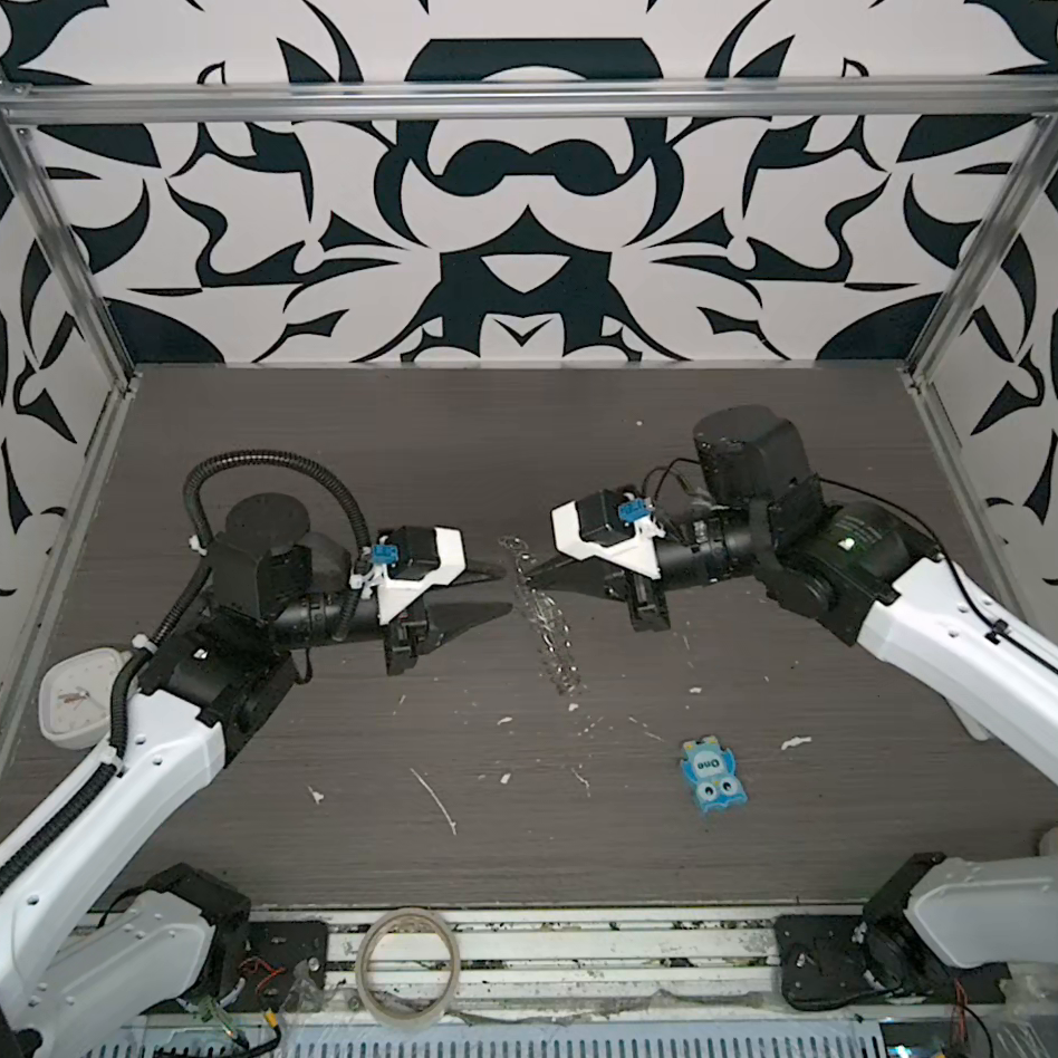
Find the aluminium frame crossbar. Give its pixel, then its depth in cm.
(11, 99), 92.8 cm
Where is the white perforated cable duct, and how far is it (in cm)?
(306, 1050), 71.7 cm
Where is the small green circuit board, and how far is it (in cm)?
(932, 1056), 71.9 cm
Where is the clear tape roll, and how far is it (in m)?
(400, 1021), 0.714 m
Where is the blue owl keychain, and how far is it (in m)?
(711, 770), 0.850 m
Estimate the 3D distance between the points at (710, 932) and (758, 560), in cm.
43.3
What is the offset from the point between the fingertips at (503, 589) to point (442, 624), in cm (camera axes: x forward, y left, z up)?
-5.4, 4.7, -1.7
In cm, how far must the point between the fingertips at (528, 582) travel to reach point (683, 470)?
15.1
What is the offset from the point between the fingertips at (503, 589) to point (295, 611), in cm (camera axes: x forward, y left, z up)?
-6.4, 15.4, -0.5
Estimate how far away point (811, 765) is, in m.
0.870
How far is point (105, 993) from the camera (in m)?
0.538
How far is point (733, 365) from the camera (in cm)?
125.2
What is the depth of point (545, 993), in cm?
74.6
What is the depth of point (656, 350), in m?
1.271
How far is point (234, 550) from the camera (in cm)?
55.7
